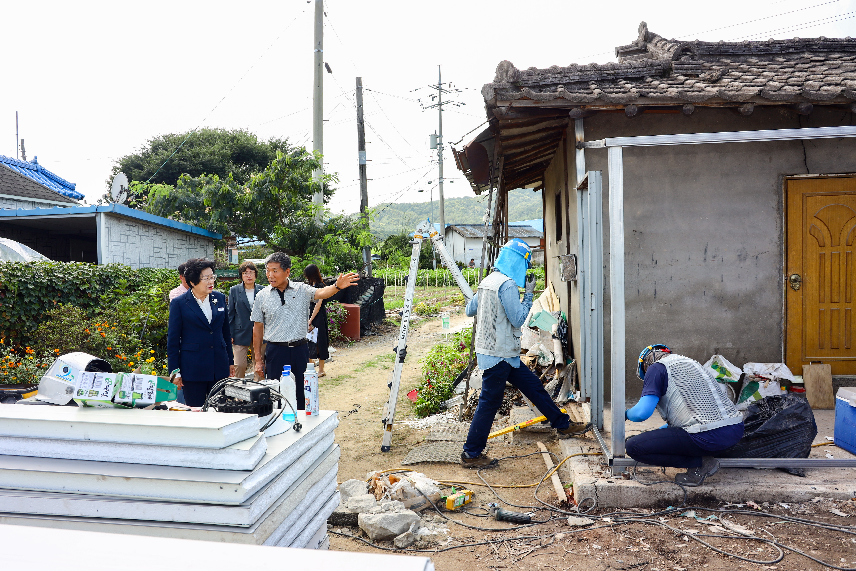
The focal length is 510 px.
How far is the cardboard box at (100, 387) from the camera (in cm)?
236.5
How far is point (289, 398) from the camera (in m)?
3.186
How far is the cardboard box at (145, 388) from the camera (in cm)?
249.4
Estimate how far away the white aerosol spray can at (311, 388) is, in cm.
339.8
